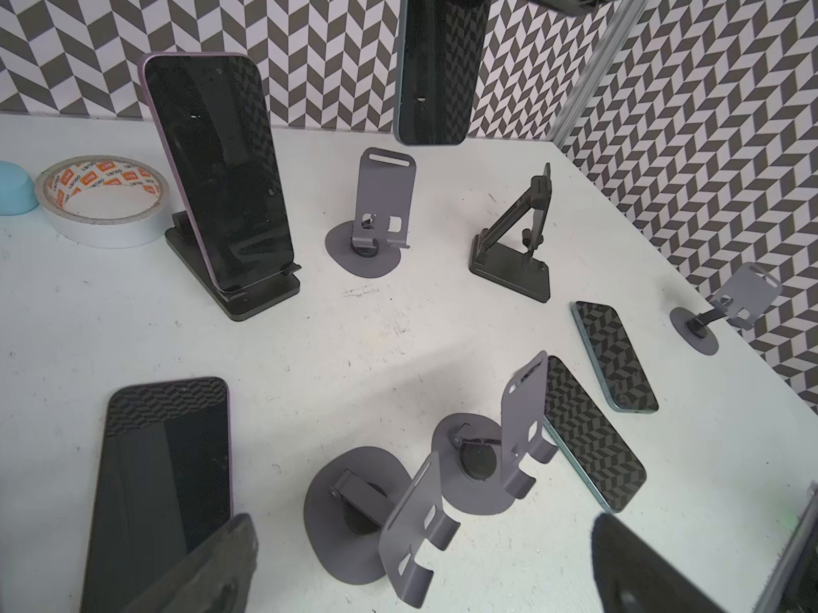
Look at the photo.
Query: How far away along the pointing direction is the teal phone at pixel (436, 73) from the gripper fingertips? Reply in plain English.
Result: Around 24 cm to go.
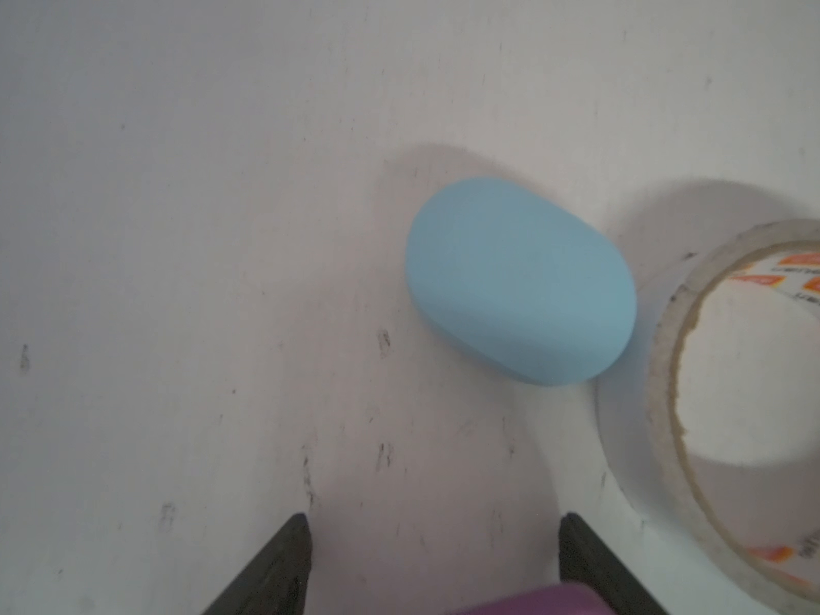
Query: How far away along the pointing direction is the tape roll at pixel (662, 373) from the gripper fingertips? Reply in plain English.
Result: Around 1 cm to go.
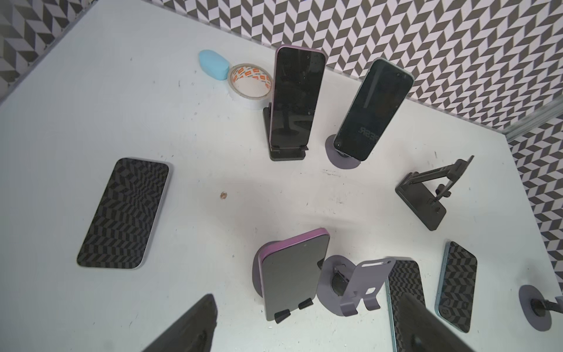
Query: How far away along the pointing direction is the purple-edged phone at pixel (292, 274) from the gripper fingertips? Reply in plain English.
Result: Around 9 cm to go.
